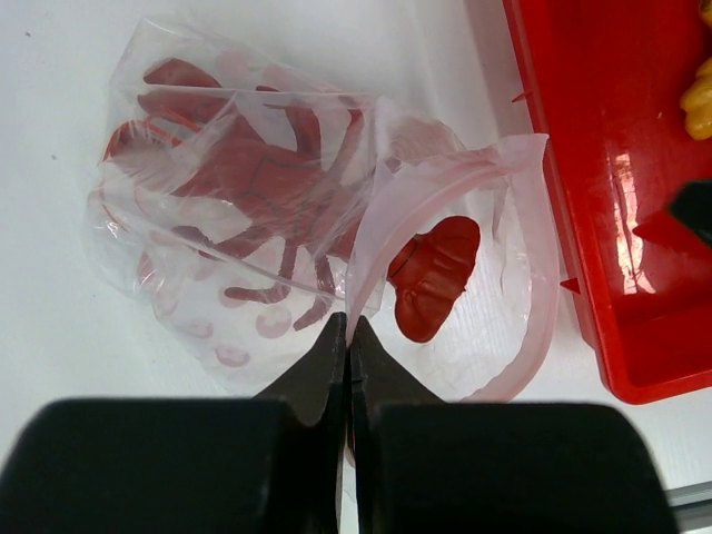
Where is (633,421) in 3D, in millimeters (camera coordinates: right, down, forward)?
(235, 128, 365)

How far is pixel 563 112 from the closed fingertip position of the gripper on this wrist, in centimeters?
19.2

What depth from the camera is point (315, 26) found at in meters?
0.32

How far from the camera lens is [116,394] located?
0.38 meters

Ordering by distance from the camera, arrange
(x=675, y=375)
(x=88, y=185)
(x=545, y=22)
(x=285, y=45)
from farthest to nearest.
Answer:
(x=88, y=185), (x=285, y=45), (x=675, y=375), (x=545, y=22)

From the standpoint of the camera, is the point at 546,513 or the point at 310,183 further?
the point at 310,183

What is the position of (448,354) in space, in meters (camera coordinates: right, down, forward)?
(0.075, 0.068, 0.355)

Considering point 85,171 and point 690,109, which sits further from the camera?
point 85,171

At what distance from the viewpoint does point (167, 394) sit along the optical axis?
0.38 metres

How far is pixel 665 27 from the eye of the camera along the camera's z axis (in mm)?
304

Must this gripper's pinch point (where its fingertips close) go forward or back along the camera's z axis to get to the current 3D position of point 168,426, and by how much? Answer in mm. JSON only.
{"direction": "back", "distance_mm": 116}

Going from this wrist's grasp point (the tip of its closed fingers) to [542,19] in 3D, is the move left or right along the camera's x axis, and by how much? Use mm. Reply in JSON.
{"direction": "right", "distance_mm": 106}

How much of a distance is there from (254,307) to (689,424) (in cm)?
37.7

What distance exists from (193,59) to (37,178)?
0.16m

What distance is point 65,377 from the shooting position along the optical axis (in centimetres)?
37.8

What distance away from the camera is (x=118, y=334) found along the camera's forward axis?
0.37 metres

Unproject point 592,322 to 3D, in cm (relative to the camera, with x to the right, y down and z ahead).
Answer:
(15.0, 3.3, 27.6)

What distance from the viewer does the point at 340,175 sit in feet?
1.07

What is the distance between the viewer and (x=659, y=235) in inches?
12.98

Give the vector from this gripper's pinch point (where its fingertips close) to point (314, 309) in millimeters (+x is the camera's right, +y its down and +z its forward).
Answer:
(-32, 11, 192)

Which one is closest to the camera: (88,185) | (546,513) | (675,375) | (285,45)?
(546,513)

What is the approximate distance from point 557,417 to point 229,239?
317 mm

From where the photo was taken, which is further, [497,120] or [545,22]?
[497,120]

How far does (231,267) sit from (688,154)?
1.158 ft

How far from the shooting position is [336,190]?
12.85 inches

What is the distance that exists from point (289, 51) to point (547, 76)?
0.602 ft

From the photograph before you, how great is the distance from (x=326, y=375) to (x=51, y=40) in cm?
38.1
